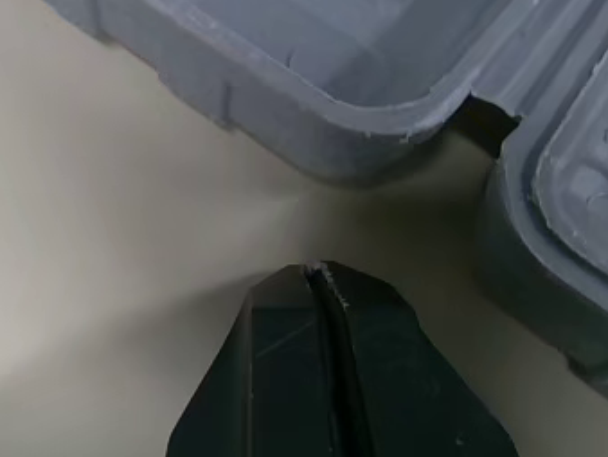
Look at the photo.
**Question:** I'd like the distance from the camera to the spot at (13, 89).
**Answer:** 0.107 m.

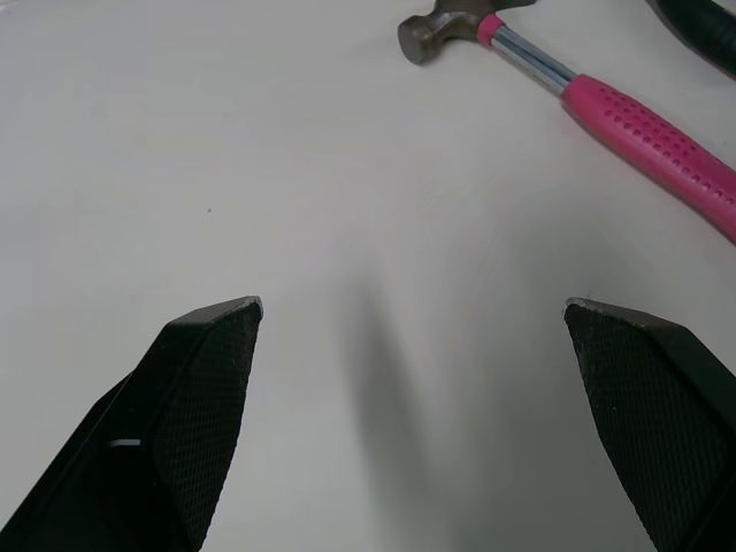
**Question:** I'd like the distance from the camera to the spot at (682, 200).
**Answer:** 0.170 m.

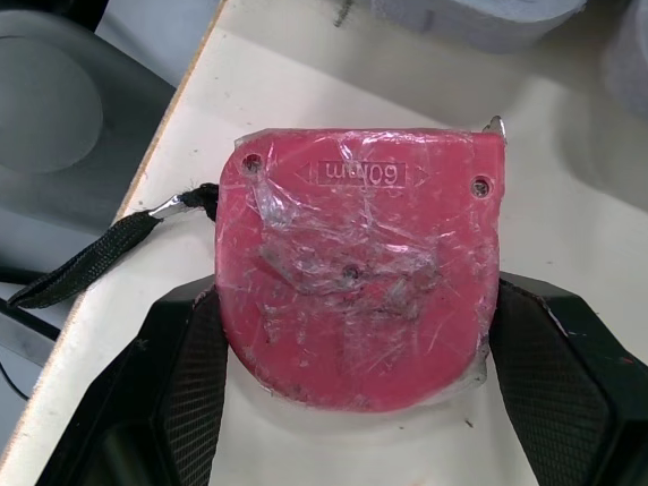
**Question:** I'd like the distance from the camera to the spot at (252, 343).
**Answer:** 0.085 m.

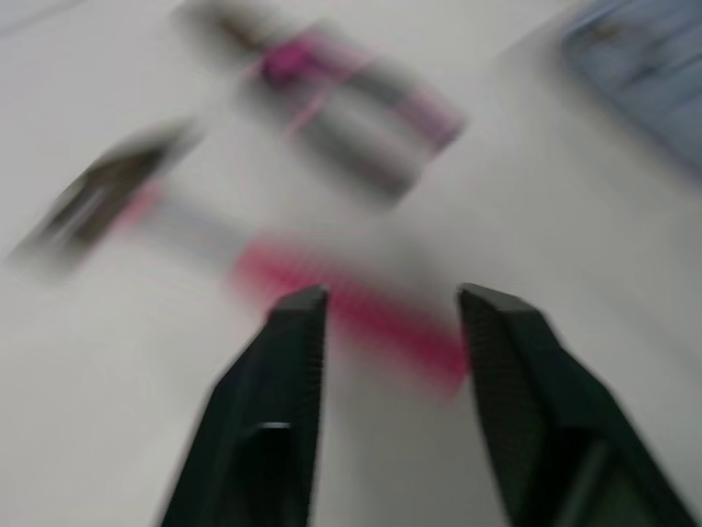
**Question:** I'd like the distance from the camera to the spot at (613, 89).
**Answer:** 0.238 m.

